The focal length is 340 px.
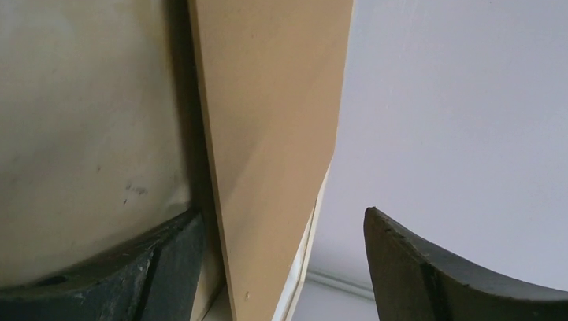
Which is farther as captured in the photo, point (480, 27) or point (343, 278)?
point (343, 278)

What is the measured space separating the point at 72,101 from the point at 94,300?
0.042 m

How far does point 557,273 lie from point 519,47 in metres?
0.472

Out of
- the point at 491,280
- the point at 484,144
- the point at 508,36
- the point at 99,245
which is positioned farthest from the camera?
the point at 484,144

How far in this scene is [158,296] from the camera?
0.310 ft

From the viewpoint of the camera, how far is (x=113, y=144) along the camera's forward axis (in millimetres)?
90

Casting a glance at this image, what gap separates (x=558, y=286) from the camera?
0.667m

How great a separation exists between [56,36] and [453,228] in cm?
73.6

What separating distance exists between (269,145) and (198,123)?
0.200 ft

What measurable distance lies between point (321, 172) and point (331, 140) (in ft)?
0.172

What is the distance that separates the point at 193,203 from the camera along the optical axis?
0.146 m

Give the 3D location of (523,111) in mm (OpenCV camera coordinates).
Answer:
(376, -77, 521)

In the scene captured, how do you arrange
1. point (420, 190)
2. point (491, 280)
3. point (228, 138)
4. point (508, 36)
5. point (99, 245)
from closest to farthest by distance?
point (491, 280)
point (99, 245)
point (228, 138)
point (508, 36)
point (420, 190)

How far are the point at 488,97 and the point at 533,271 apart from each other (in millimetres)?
400

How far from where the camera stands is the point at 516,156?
0.560m

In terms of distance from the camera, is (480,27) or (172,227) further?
(480,27)

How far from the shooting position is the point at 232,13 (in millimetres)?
117

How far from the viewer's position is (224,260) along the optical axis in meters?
0.158

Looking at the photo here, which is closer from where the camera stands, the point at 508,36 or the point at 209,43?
the point at 209,43

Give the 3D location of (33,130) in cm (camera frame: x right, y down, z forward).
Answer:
(-4.9, -0.6, 6.8)

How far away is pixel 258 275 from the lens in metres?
0.216

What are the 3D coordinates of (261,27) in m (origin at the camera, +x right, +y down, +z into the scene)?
(-0.009, -0.056, 0.145)

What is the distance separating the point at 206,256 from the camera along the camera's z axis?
17.4 centimetres
